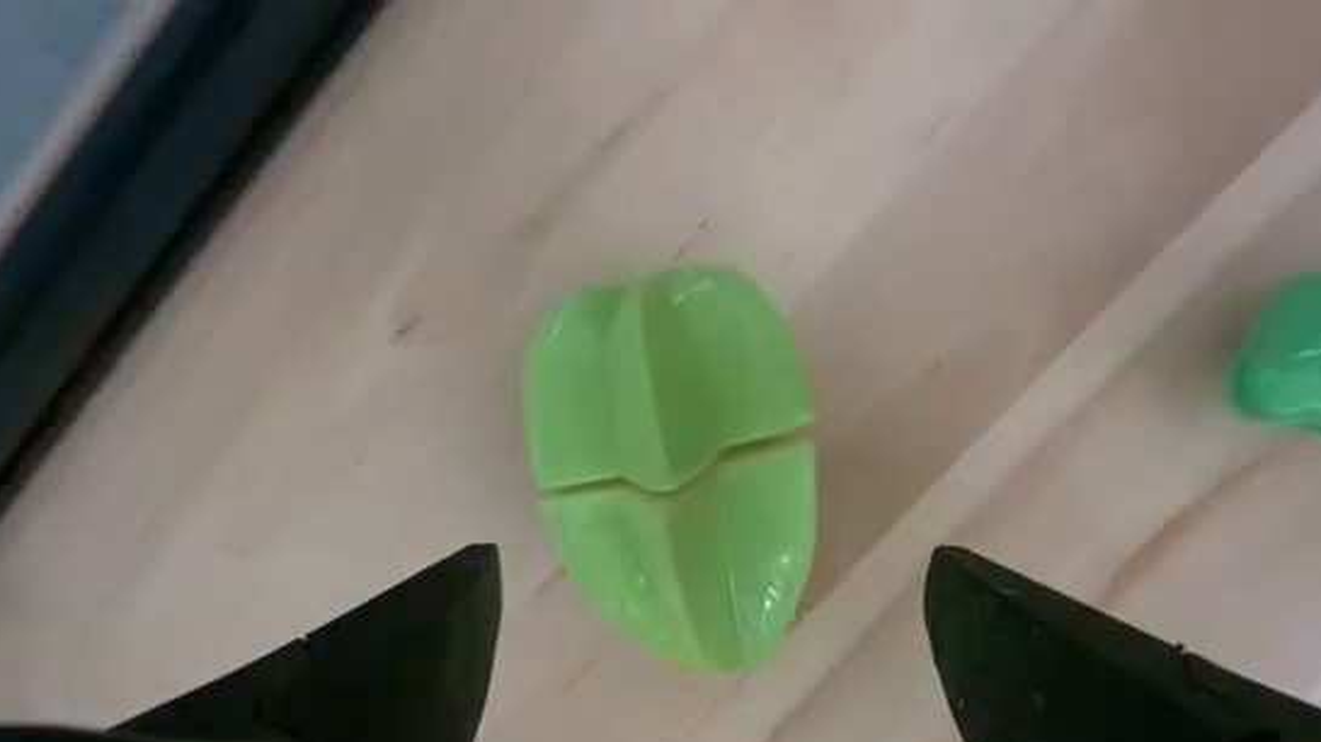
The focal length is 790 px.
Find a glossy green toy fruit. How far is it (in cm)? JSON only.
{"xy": [670, 401], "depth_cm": 12.2}
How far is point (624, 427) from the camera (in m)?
0.121
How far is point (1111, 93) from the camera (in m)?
0.149
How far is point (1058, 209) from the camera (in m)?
0.153
